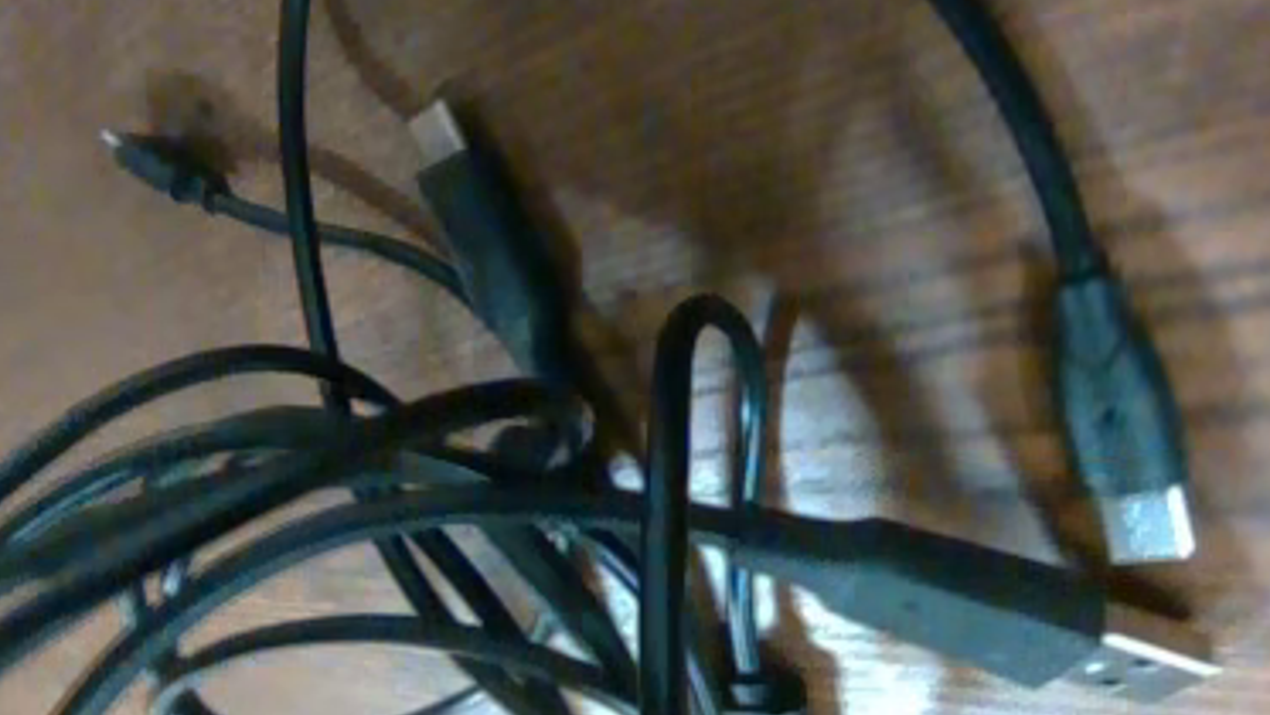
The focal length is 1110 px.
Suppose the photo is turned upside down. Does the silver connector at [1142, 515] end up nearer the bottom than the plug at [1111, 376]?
no
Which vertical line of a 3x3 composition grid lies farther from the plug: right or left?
left
